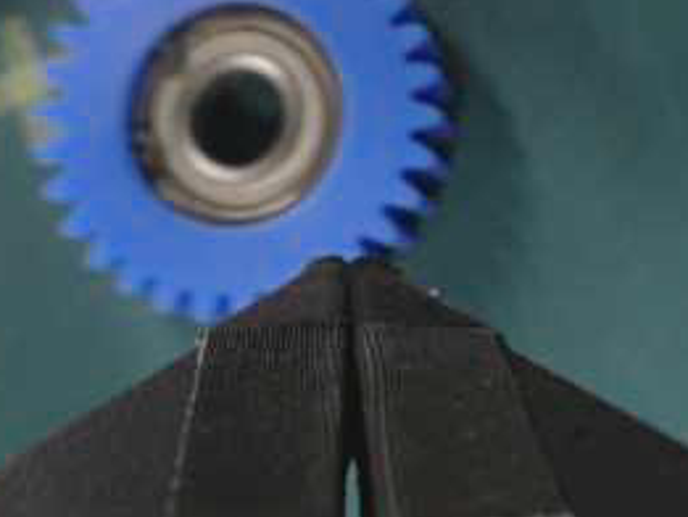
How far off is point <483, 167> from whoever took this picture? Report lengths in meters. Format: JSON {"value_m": 0.268}
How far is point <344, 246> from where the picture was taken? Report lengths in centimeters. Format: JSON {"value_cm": 25.1}
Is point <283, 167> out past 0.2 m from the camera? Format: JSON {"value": true}
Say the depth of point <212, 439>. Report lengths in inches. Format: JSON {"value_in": 4.3}
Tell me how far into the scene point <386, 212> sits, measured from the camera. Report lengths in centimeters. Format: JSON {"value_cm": 25.3}
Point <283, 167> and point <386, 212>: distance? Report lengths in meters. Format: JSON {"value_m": 0.019}
